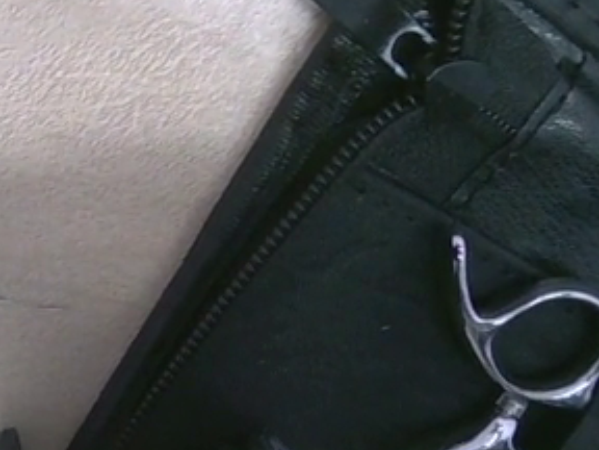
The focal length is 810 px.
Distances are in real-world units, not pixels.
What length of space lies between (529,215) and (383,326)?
0.096 feet

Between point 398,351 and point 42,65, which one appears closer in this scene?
point 42,65

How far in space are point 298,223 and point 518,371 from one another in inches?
2.07

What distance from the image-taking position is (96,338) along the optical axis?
136 mm

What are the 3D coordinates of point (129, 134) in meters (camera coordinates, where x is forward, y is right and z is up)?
(0.125, -0.026, 0.014)

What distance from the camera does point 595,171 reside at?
0.453 feet

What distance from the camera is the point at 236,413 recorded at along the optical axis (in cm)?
13.9

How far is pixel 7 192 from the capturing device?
0.123 m

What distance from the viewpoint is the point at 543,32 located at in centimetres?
12.7

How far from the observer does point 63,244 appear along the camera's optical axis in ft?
0.421

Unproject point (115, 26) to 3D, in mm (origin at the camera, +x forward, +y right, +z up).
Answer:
(119, -27, 29)

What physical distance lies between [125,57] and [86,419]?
6.4cm

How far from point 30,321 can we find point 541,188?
86mm

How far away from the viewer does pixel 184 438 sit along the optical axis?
0.139 metres

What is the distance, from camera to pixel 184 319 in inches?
5.26

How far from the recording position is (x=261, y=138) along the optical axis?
0.127 meters

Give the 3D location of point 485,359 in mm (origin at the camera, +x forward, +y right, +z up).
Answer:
(144, 32, -23)

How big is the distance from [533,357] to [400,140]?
0.161 ft
